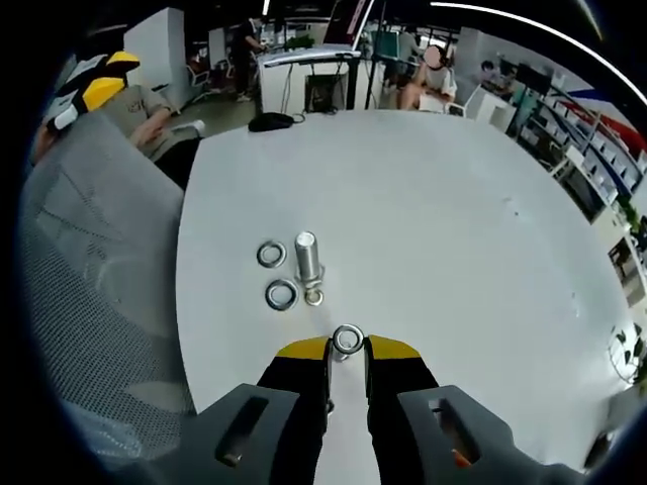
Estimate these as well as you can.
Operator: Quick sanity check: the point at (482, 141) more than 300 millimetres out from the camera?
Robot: Yes.
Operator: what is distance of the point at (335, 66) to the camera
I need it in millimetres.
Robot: 1458 millimetres.
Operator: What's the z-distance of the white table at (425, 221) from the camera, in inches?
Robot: 11.4 inches.
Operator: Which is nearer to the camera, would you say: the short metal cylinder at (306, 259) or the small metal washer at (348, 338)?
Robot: The small metal washer.
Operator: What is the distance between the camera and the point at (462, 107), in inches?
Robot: 62.2 inches.
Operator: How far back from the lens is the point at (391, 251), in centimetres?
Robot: 25.7 centimetres.
